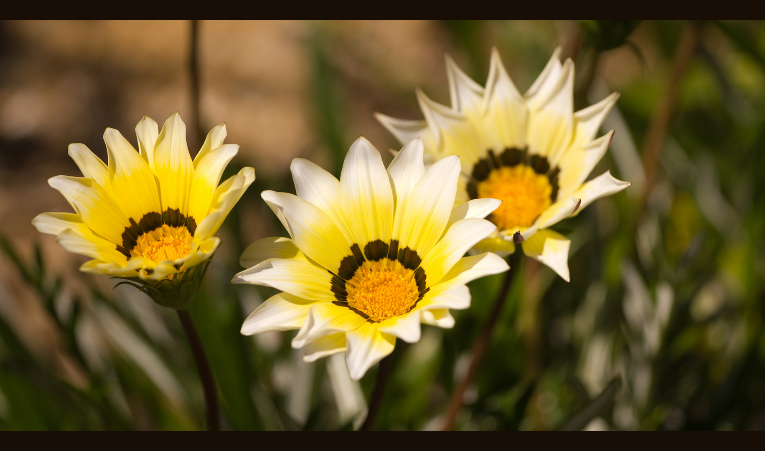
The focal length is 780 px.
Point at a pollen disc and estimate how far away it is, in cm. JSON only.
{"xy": [516, 195], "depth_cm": 22.0}
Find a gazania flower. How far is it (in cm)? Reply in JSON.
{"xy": [368, 254], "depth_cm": 19.8}
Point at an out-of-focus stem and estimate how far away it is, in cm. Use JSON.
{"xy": [667, 106], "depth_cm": 27.9}
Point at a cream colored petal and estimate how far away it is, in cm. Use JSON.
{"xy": [366, 194], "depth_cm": 19.2}
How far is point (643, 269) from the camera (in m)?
0.312
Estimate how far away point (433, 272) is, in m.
0.184
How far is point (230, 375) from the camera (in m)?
0.249
